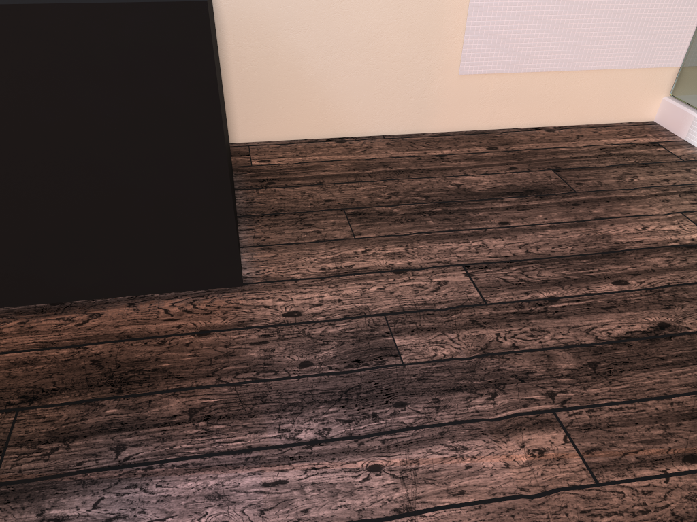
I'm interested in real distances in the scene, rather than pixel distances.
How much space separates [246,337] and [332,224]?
0.63 metres

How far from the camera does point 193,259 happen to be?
5.52ft

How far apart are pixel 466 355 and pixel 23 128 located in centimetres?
119

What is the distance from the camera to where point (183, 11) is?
1.28 meters

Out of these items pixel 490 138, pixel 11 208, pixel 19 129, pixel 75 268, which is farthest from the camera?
pixel 490 138

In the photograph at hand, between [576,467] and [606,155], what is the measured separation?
174cm

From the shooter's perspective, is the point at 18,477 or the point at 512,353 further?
the point at 512,353

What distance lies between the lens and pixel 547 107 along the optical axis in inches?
111

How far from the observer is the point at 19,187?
1.45 meters

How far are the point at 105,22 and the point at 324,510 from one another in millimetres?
1101

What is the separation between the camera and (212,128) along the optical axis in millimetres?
1444

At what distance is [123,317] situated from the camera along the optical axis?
5.42ft

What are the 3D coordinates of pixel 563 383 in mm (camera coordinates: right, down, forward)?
(528, 243, 1484)

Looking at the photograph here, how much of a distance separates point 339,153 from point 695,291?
4.75 ft

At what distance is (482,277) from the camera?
1840 millimetres

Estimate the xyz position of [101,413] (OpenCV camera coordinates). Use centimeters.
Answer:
(-56, 29, 138)

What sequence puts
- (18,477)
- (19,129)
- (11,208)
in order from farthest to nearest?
(11,208) → (19,129) → (18,477)

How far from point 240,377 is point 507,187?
1.38 meters

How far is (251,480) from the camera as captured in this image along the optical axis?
1.25m

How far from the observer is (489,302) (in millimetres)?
1739

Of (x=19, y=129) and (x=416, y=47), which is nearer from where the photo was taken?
(x=19, y=129)

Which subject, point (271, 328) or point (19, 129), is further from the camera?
point (271, 328)

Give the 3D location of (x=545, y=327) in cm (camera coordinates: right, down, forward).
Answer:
(54, 12, 166)
